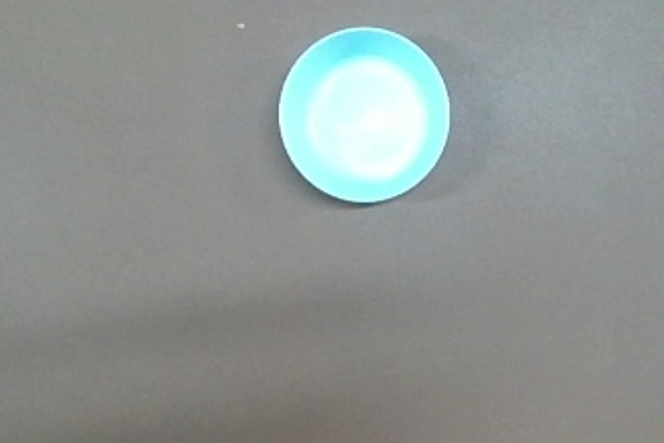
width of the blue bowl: 12.3 centimeters
